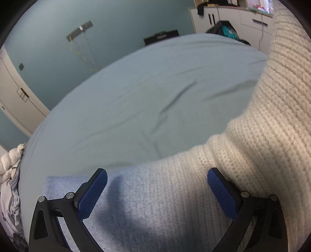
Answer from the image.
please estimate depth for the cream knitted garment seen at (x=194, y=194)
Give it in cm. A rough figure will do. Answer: around 9 cm
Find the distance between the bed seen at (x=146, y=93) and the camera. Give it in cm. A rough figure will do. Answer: around 30 cm
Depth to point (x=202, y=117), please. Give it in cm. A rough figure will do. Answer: around 21 cm
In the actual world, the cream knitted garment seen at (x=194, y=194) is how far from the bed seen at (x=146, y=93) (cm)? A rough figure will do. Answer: around 27 cm
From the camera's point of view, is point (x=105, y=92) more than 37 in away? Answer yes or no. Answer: no
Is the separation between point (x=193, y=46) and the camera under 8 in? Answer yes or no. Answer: no
